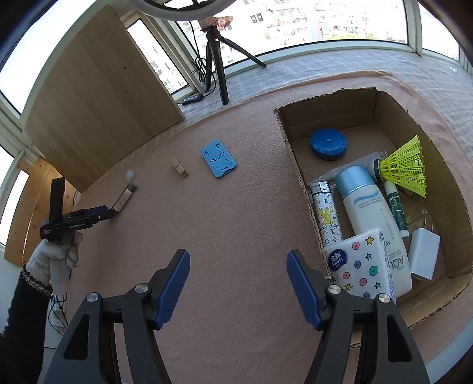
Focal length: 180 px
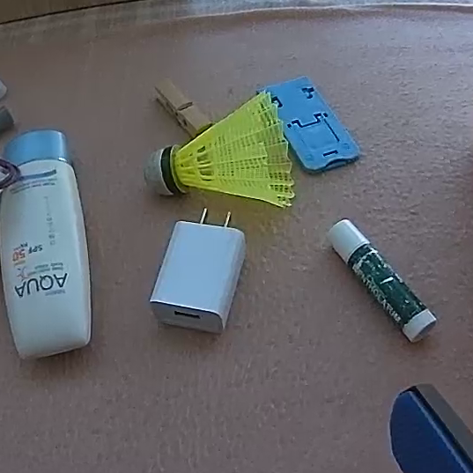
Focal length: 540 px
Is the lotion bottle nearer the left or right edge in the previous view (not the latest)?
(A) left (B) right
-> B
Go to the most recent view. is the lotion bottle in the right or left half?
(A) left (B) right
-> A
